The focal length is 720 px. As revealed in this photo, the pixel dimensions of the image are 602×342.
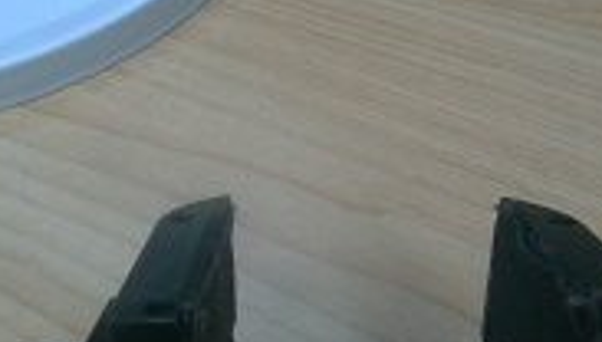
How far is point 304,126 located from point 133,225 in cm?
4.8

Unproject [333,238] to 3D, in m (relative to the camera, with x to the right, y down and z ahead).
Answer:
(0.007, 0.015, 0.158)

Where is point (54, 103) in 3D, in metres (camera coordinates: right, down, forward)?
(-0.063, -0.017, 0.182)

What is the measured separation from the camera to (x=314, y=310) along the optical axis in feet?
0.484

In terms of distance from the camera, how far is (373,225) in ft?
0.526

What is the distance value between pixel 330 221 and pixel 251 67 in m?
0.052

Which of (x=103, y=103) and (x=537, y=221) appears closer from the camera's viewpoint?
(x=537, y=221)

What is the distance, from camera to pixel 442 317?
14.7cm

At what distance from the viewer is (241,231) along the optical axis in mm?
159

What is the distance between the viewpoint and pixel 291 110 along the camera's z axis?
0.593ft

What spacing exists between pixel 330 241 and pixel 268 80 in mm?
51

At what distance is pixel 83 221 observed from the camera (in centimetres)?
16.1

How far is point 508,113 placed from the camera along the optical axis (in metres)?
0.180

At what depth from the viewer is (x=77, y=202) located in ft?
0.538

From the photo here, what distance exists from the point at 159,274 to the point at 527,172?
11.3 cm

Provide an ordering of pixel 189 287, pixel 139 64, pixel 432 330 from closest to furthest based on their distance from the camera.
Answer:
pixel 189 287
pixel 432 330
pixel 139 64

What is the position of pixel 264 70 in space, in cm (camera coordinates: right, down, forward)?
(-0.9, -2.6, 18.9)

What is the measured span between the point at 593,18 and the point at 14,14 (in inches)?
6.09

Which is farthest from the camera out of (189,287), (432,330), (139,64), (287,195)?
(139,64)

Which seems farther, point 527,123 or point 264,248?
point 527,123

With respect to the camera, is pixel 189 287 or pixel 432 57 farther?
pixel 432 57

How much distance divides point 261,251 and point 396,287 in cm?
3.0

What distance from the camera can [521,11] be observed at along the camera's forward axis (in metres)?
0.202
